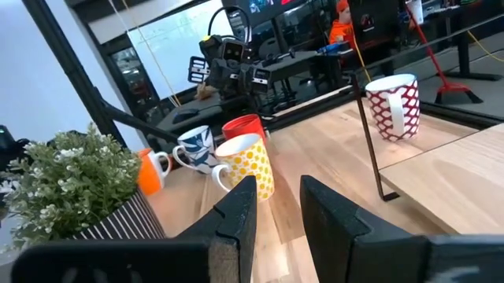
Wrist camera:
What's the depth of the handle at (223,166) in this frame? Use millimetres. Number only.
420
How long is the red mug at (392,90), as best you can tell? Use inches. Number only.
4.6
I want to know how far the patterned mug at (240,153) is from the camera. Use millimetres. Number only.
408
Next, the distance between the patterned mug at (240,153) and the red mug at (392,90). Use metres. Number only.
0.273
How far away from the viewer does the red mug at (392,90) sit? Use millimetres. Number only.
422
